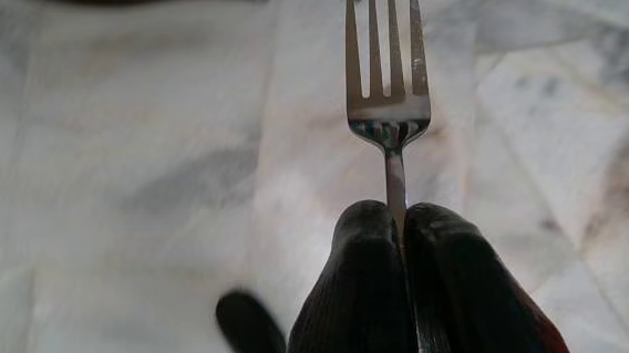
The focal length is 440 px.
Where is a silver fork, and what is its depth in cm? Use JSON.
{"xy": [390, 120], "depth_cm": 12.4}
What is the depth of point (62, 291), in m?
0.592
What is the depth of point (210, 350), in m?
0.611
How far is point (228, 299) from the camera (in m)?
0.619
